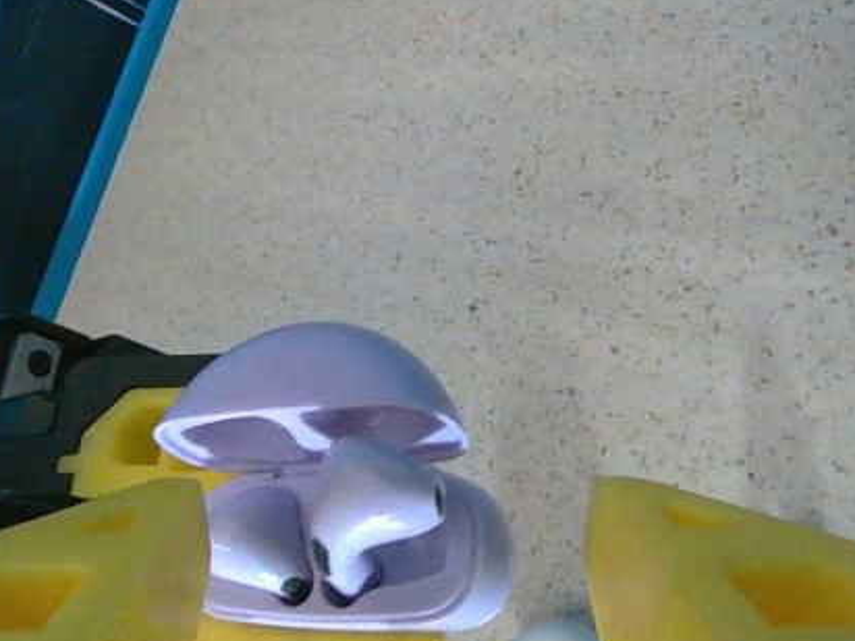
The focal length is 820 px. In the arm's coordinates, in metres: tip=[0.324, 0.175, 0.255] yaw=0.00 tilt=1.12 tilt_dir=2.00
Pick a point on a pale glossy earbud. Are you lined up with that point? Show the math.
Pale glossy earbud: at (382, 496)
Where the gripper would land, going straight down: (460, 528)
Gap right in the picture ≈ -0.006 m
Gap up in the picture ≈ 0.004 m
Picture right, in the arm's axes = (cos(yaw), sin(yaw)) = (cos(0.00), sin(0.00)) = (1.000, 0.000)
Picture up, in the arm's axes = (-sin(yaw), cos(yaw)) = (0.000, 1.000)
Move = gap right * picture right + gap up * picture up = -0.006 * (1.000, 0.000) + 0.004 * (0.000, 1.000) = (-0.006, 0.004) m
Goal = tip + move = (0.324, 0.175) + (-0.006, 0.004) = (0.318, 0.179) m
Distance to move = sqrt((-0.006)^2 + 0.004^2) = 0.007 m
Lined up (within 0.02 m)? 0.007 < 0.02, so yes
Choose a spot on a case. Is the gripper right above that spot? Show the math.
Case: at (299, 388)
Where the gripper would land, going straight down: (460, 528)
Gap right in the picture ≈ -0.014 m
Gap up in the picture ≈ 0.018 m
Picture right, in the arm's axes = (cos(yaw), sin(yaw)) = (cos(0.00), sin(0.00)) = (1.000, 0.000)
Picture up, in the arm's axes = (-sin(yaw), cos(yaw)) = (0.000, 1.000)
Move = gap right * picture right + gap up * picture up = -0.014 * (1.000, 0.000) + 0.018 * (0.000, 1.000) = (-0.014, 0.018) m
Goal = tip + move = (0.324, 0.175) + (-0.014, 0.018) = (0.310, 0.193) m
Distance to move = sqrt((-0.014)^2 + 0.018^2) = 0.023 m
Lined up (within 0.02 m)? 0.023 >= 0.02, so no
